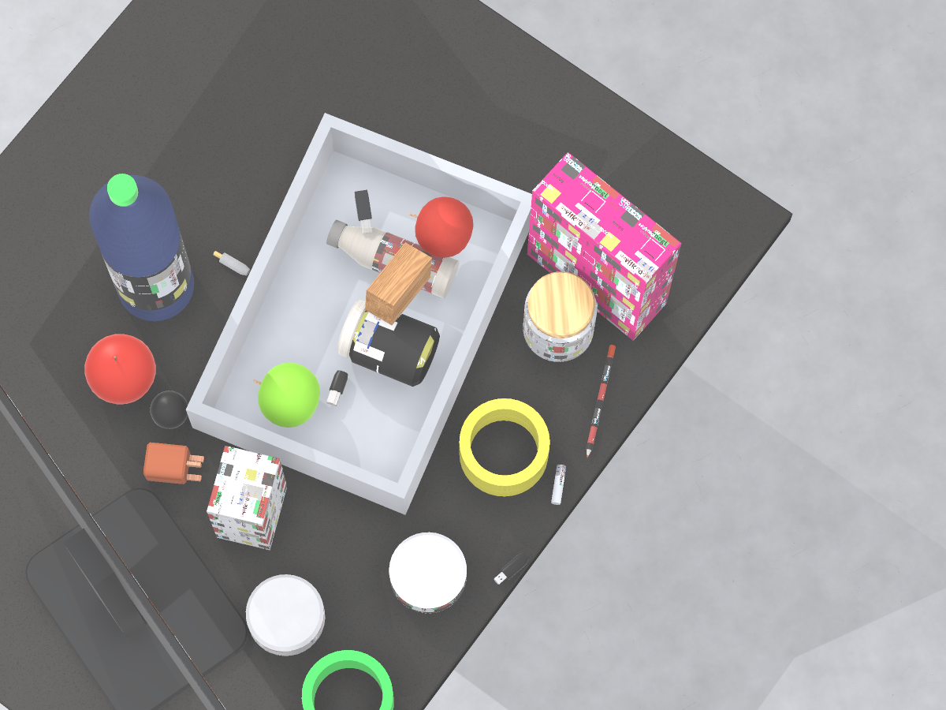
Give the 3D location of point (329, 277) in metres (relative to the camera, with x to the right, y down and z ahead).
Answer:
(-0.165, -0.089, 2.914)

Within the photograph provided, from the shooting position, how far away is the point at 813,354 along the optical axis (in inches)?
139.21

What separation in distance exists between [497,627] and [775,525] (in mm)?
404

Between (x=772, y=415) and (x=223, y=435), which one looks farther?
(x=772, y=415)

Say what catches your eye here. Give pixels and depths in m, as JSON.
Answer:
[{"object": "can", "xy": [427, 573], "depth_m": 2.780}]

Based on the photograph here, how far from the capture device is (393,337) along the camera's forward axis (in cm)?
281.8

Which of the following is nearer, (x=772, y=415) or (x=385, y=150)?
(x=385, y=150)

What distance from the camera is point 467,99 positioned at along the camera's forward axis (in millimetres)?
2983

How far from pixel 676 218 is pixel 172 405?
2.027 ft

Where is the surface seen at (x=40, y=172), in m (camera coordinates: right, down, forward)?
(-0.501, -0.211, 2.953)

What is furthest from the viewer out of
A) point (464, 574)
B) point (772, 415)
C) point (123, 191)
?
point (772, 415)

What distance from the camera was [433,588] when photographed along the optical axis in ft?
9.105

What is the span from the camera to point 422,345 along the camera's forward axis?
281.6 centimetres

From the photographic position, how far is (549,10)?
12.096ft

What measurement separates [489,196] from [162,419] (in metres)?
0.446

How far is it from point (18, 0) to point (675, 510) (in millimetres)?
1200

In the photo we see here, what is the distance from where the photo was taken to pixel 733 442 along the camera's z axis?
11.475 ft

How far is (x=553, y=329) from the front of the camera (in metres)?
2.798
